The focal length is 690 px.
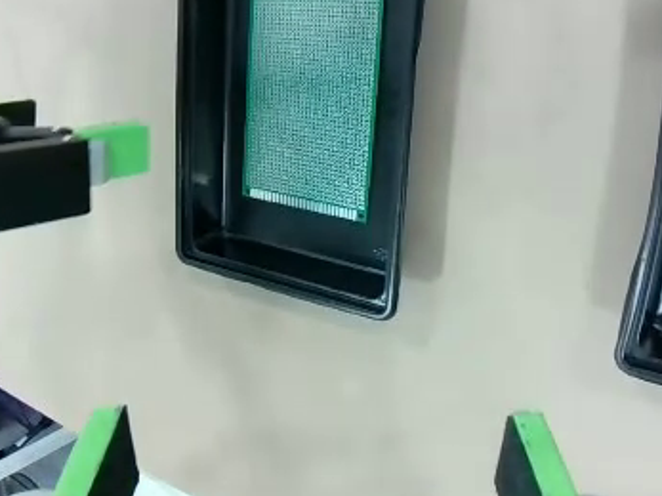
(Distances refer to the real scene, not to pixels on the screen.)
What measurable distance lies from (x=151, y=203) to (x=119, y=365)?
0.139m

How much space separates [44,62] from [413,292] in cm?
31.9

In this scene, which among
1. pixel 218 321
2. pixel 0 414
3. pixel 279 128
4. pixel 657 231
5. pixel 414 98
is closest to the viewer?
pixel 657 231

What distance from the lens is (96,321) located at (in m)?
0.492

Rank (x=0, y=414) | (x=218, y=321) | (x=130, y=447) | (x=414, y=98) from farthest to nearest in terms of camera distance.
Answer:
1. (x=0, y=414)
2. (x=218, y=321)
3. (x=414, y=98)
4. (x=130, y=447)

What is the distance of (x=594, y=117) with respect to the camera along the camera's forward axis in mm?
277

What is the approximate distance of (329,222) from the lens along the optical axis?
1.186 ft

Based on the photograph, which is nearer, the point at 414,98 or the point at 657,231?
the point at 657,231

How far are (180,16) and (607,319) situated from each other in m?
0.263

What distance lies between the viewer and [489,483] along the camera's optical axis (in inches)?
13.64

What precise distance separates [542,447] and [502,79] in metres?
0.211

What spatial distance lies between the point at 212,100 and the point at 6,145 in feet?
0.580

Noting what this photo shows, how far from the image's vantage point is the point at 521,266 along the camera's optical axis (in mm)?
311

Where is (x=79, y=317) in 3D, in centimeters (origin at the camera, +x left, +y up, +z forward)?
(19.5, -5.5, 50.4)

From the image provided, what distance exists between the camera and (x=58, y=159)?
21.2cm

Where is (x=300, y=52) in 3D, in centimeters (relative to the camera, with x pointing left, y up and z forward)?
(1.6, 10.2, 34.6)

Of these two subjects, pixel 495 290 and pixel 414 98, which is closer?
pixel 414 98

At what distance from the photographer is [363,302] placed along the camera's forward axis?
331 mm

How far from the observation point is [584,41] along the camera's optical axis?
27.1 centimetres

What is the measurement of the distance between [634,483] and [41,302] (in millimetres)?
456

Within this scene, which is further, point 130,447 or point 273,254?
point 273,254

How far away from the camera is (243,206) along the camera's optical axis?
39.0cm

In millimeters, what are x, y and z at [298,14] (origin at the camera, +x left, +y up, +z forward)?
(16, 122, 341)
